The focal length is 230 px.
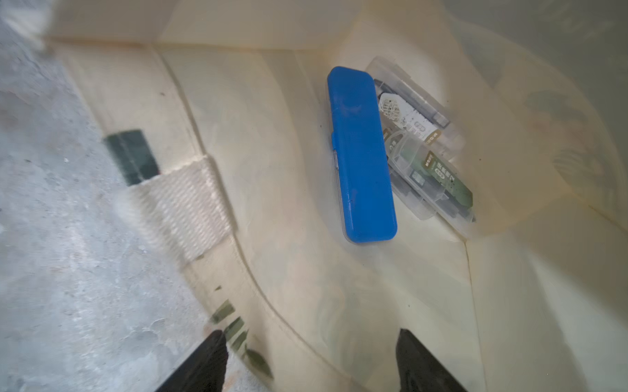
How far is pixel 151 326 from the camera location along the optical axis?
0.526 feet

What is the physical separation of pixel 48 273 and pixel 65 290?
16mm

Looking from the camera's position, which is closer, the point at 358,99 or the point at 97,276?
the point at 97,276

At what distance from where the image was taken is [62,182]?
6.61 inches

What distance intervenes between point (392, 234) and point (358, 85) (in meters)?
0.134

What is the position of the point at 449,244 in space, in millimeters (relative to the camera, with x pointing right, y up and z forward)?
(154, -53, 268)

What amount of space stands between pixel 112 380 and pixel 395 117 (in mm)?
313

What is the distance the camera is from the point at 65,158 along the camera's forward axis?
172mm

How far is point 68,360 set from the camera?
0.459 ft

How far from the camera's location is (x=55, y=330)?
0.142 meters

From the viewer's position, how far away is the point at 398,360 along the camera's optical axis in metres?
0.091

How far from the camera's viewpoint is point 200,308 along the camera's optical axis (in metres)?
0.168

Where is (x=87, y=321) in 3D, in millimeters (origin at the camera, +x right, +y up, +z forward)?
(-152, -79, 148)

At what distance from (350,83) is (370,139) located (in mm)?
54

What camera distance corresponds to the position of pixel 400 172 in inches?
9.82

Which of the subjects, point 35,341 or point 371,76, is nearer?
point 35,341

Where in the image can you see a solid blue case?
(360,153)
